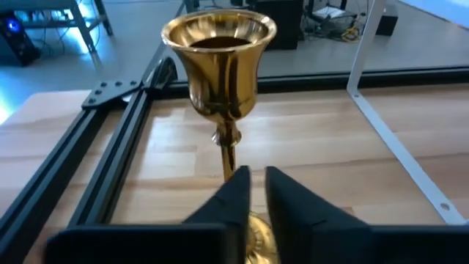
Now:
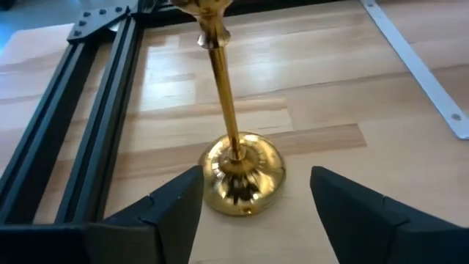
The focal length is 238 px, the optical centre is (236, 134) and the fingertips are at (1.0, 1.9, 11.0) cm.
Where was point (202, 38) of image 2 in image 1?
[216, 137]
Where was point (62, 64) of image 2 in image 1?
[72, 128]
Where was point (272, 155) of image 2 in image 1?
[267, 232]
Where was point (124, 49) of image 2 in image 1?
[133, 119]
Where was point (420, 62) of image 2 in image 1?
[404, 150]
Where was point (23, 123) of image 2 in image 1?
[19, 183]
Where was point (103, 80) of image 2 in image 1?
[109, 146]
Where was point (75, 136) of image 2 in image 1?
[69, 201]
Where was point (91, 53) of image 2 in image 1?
[100, 118]
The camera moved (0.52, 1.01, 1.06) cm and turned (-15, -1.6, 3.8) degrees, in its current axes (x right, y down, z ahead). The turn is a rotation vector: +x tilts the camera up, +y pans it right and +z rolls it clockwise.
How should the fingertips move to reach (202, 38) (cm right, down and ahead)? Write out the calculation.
In image 1: (216, 137)
Lens distortion: small
Corrected for the turn = (216, 137) rotated by (15, 1.6, -3.8) degrees = (220, 75)
Disparity in y = 75 - 38 = 37 px
Pixels from centre = 75 - 134 = -59 px
Depth = (focal length × move down - pixels from centre × move ahead) / disparity = (238 × 1.01 - (-59) × 1.06) / 37 = (240.38 - (-62.54)) / 37 = 302.92 / 37 = 8.2 cm
Right of the camera = (x - centre x) × depth / focal length = (202 - 236) × 8.2 / 238 = -1.2 cm
Down from the camera = (y - centre y) × depth / focal length = (38 - 134) × 8.2 / 238 = -3.3 cm
Offset = (right, down, depth) - fingertips = (-1.2, -3.3, 8.2) - (1.0, 1.9, 11.0) = (-2.2, -5.2, -2.8) cm
Would closing now pinch that exact spot? no
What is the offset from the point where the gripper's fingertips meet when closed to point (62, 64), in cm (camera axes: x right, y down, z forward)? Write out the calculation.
In image 1: (72, 128)
Lens distortion: small
Corrected for the turn = (72, 128) rotated by (15, 1.6, -3.8) degrees = (74, 76)
Disparity in x = 74 - 62 = 12 px
Pixels from centre = 74 - 236 = -162 px
Depth = (focal length × move right - pixels from centre × move ahead) / disparity = (238 × 0.52 - (-162) × 1.06) / 12 = (123.76 - (-171.72)) / 12 = 295.48 / 12 = 24.6 cm
Right of the camera ≈ -18.2 cm
Down from the camera ≈ -7.3 cm
Offset = (right, down, depth) - fingertips = (-18.2, -7.3, 24.6) - (1.0, 1.9, 11.0) = (-19.2, -9.2, 13.6) cm
Would closing now pinch that exact spot? no
